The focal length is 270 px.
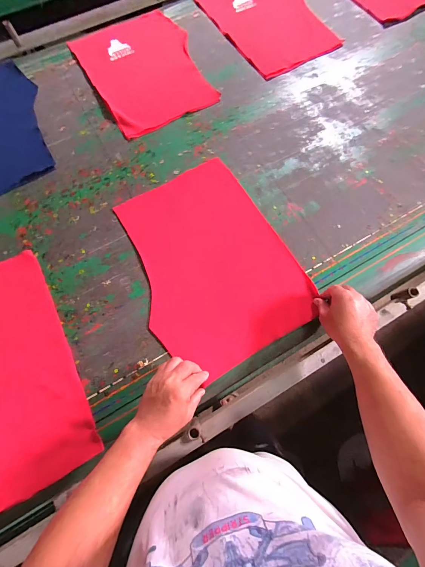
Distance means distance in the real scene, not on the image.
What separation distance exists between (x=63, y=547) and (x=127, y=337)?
12.74 inches

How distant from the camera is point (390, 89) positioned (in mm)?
789

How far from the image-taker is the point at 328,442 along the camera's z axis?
1244 mm

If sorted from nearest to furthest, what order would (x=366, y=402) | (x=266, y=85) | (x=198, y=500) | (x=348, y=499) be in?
(x=198, y=500) → (x=366, y=402) → (x=266, y=85) → (x=348, y=499)

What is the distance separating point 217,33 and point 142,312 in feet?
3.131

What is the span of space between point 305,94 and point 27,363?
1008mm

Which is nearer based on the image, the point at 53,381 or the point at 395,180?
the point at 53,381

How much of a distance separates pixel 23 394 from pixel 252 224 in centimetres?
62.0

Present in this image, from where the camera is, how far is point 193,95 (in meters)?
0.787

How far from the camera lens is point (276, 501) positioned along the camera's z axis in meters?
0.324

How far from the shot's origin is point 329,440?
1245 mm

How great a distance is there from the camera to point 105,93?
788 millimetres

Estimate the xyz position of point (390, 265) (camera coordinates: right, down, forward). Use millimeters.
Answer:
(412, -41, 618)

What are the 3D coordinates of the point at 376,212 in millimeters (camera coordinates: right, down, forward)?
(410, -178, 669)

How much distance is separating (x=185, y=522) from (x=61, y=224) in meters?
0.652

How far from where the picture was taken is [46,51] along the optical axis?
864 millimetres

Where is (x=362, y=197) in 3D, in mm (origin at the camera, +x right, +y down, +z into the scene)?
(385, -221, 687)

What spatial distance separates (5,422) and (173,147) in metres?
0.744

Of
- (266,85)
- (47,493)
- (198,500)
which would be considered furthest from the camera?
(266,85)

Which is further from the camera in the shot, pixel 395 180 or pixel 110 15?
pixel 110 15

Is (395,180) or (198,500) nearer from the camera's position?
(198,500)

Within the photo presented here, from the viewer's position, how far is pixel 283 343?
1.897ft

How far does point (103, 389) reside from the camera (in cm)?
54.0
